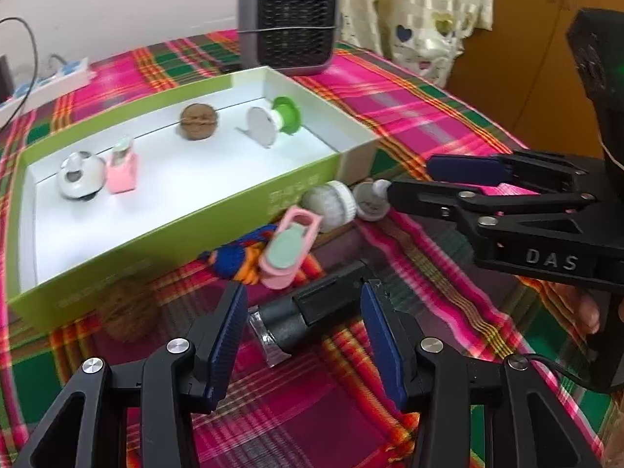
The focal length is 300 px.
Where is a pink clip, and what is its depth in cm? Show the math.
Location: (279, 276)
Edge pixels: (266, 286), (309, 210)
Apparent size = √((309 − 266)² + (286 − 210)²) = 87 px
Physical size ≈ 4.6 cm
Distance = focal length × physical size / apparent size = 300 × 4.6 / 87 = 15.9 cm
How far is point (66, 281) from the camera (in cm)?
10.1
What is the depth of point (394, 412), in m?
0.111
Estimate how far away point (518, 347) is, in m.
0.132
